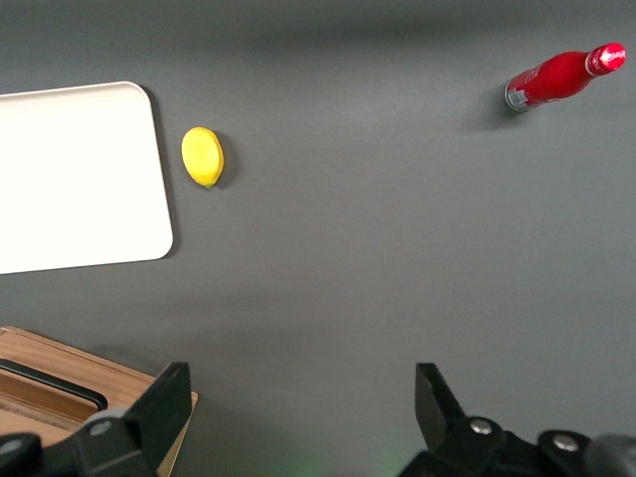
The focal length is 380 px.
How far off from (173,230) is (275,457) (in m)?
0.436

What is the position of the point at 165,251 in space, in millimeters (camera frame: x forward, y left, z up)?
(608, 251, -21)

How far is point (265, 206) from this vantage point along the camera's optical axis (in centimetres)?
59.9

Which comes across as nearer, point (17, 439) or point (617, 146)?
point (17, 439)

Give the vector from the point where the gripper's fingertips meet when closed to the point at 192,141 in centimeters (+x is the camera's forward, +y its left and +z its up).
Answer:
(39.0, 17.7, 19.2)

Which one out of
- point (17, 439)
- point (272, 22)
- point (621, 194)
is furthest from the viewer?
point (621, 194)

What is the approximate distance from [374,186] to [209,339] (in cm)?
36.9

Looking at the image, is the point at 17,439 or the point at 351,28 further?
the point at 351,28

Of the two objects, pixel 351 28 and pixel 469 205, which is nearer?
pixel 351 28

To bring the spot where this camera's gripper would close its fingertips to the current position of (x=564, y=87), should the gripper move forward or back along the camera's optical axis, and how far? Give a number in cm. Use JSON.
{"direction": "forward", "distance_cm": 28.7}

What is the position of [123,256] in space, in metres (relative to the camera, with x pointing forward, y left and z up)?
(0.610, 0.319, -0.029)

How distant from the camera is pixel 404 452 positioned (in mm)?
673

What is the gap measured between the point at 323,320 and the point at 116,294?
342 millimetres

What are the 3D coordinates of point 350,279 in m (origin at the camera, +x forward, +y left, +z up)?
(0.619, -0.044, -0.066)

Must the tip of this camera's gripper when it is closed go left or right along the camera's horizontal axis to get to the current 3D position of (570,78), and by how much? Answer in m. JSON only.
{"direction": "right", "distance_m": 0.290}

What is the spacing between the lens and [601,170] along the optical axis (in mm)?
588

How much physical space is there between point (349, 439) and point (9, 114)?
0.758 metres

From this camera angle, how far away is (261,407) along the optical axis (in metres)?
0.659

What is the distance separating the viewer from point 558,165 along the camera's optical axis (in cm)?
58.7

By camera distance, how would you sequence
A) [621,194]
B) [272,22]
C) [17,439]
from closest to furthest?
[17,439] < [272,22] < [621,194]

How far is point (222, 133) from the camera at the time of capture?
0.581m

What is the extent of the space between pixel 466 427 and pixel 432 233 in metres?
0.531

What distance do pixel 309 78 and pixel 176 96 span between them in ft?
0.662

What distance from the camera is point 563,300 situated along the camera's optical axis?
624 mm

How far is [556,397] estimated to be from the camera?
25.72 inches

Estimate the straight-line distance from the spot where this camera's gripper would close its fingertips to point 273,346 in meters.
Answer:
0.506

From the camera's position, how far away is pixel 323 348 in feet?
2.098
